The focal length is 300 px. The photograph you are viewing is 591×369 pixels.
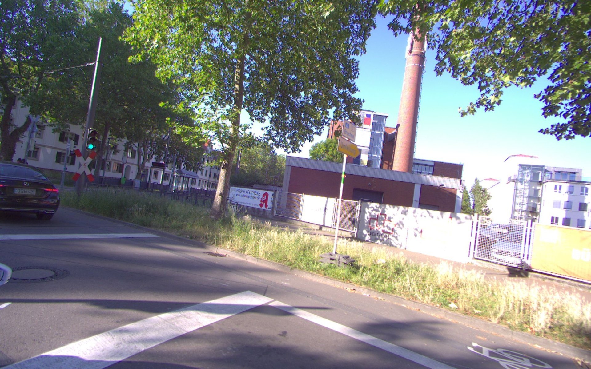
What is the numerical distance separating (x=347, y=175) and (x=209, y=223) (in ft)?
55.2

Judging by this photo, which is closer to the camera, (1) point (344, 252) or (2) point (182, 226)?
(1) point (344, 252)

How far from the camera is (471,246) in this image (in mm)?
11135

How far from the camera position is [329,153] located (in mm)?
48684

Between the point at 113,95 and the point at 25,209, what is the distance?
2306 centimetres

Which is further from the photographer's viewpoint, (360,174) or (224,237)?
(360,174)

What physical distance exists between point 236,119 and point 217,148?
4.34 feet

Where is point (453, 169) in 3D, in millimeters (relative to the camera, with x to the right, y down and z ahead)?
(30169, -4212, 58375)

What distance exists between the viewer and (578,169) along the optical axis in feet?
255

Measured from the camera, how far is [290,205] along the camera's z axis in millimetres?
26223

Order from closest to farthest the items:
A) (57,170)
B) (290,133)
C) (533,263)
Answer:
(533,263)
(290,133)
(57,170)

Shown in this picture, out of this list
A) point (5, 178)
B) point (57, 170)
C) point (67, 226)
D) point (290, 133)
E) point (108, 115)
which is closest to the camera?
point (5, 178)

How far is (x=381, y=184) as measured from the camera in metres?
25.9

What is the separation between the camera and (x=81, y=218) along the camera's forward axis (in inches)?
390

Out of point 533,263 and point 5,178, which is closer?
point 5,178

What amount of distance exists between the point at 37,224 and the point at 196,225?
405 cm

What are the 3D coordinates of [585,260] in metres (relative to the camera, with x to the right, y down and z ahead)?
(8.52, 1.92, 8.97)

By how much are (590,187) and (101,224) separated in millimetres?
97969

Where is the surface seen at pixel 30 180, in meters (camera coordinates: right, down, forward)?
(-6.56, -0.30, 7.47)

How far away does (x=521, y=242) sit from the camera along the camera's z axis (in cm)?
1016

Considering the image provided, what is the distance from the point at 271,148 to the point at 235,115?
553 cm

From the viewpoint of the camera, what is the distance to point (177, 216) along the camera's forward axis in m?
10.6

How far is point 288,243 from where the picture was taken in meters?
8.67
